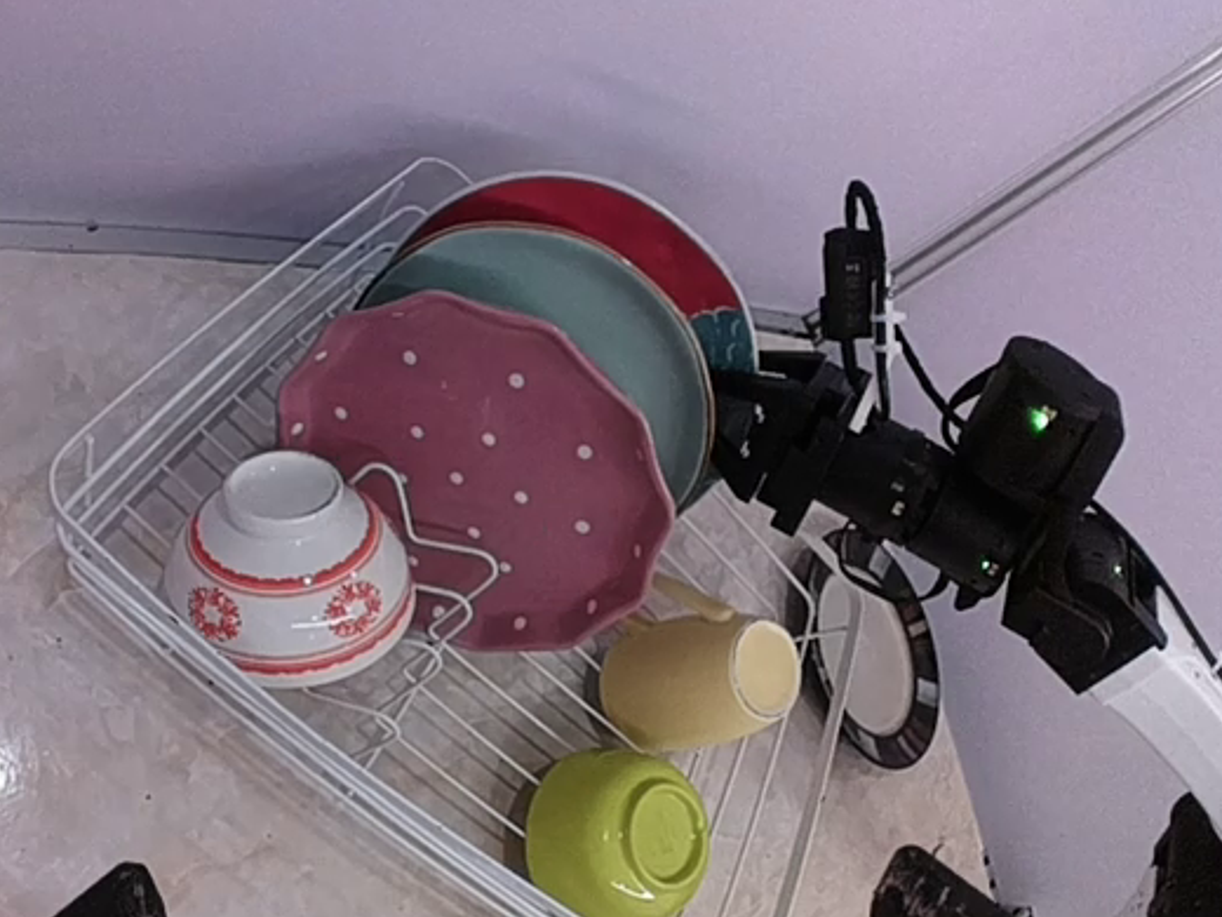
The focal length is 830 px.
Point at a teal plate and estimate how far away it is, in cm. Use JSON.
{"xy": [555, 276], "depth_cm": 36.7}
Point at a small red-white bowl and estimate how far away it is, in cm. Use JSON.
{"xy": [287, 570], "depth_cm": 31.0}
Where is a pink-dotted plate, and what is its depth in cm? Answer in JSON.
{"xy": [522, 452], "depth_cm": 37.3}
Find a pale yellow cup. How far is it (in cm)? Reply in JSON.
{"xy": [696, 680], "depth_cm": 43.4}
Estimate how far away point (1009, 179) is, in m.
0.703
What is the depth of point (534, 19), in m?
0.407
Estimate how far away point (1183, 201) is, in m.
0.584
